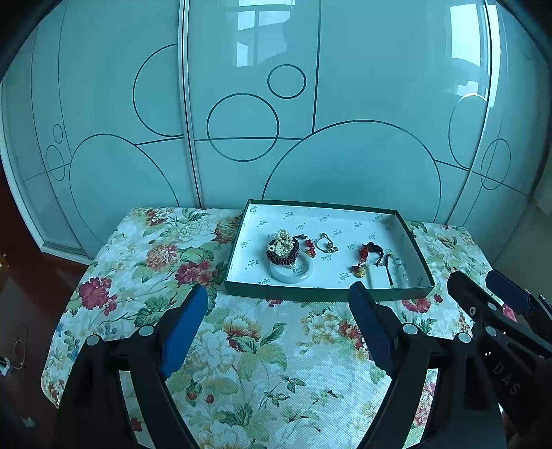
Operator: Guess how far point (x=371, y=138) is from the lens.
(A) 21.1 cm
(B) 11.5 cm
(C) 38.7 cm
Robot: (C)
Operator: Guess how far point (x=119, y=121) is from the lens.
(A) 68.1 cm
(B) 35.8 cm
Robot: (B)
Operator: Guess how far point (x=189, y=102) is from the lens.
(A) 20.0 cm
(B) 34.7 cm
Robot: (B)
